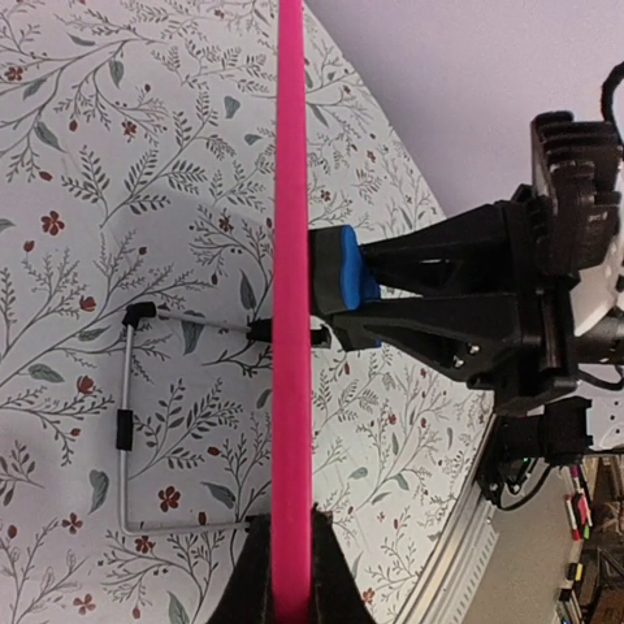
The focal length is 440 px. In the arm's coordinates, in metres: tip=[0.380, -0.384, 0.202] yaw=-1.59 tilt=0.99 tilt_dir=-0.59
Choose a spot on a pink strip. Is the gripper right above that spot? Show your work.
Pink strip: pixel (290, 304)
Where the gripper would land: (85, 473)
Error right in the image ≈ -0.022 m (as if seen from straight overhead; perspective puts the point's pixel right of the landing spot)
Error up in the image ≈ 0.043 m
Image right, in the arm's axes = (cos(yaw), sin(yaw)) = (cos(-1.59), sin(-1.59)) = (-0.019, -1.000)
Image up, in the arm's axes = (-sin(yaw), cos(yaw)) = (1.000, -0.019)
Move = error right * image right + error up * image up = -0.022 * (-0.019, -1.000) + 0.043 * (1.000, -0.019) = (0.043, 0.021) m
Target = tip + move = (0.380, -0.384) + (0.043, 0.021) = (0.423, -0.363) m
Distance to move = sqrt(0.043^2 + 0.021^2) = 0.048 m
Lined up (within 0.02 m)? 0.048 >= 0.02, so no
